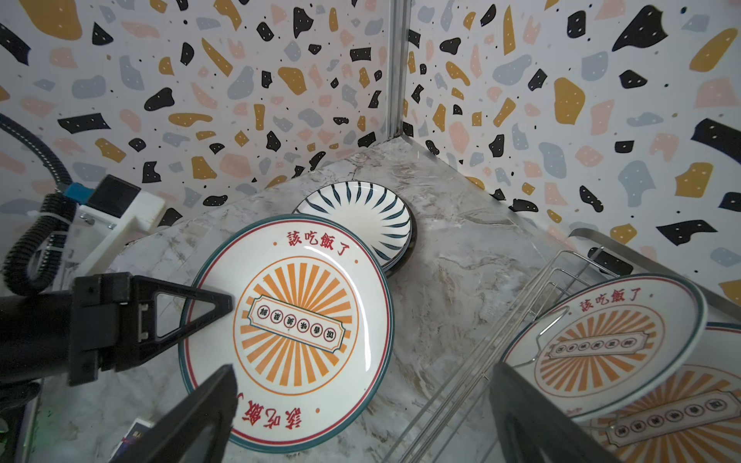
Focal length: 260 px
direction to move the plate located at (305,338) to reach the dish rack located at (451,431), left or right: right
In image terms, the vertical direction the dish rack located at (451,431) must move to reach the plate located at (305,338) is up.
